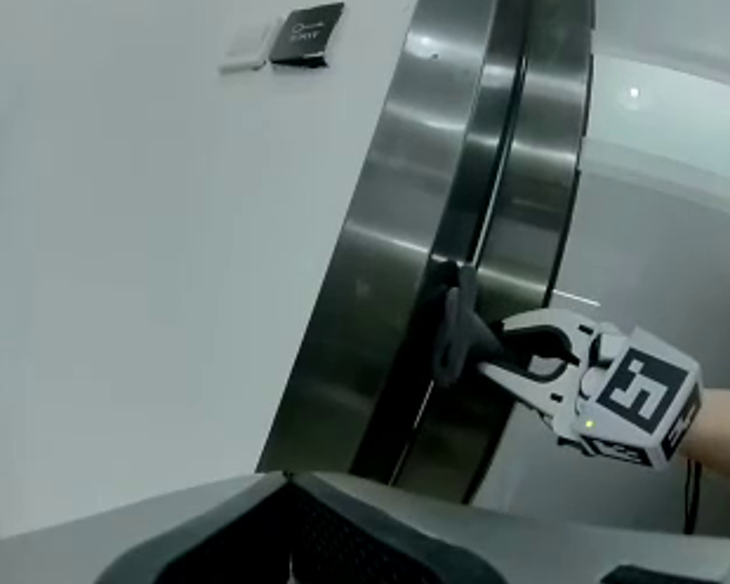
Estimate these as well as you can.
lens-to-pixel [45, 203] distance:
62.8 centimetres
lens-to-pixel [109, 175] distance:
51.7 centimetres
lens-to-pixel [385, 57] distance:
34.7 centimetres
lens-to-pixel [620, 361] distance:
24.9 centimetres
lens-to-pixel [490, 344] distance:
34.0 centimetres
